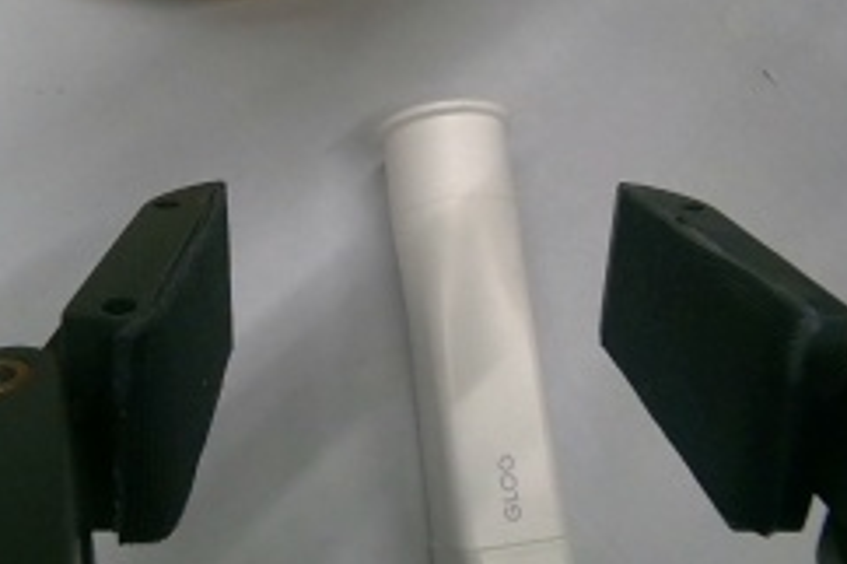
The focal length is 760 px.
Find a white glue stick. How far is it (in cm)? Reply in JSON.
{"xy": [481, 376], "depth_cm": 13.0}
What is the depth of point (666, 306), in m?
0.093
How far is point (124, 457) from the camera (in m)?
0.073
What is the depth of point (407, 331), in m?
0.152
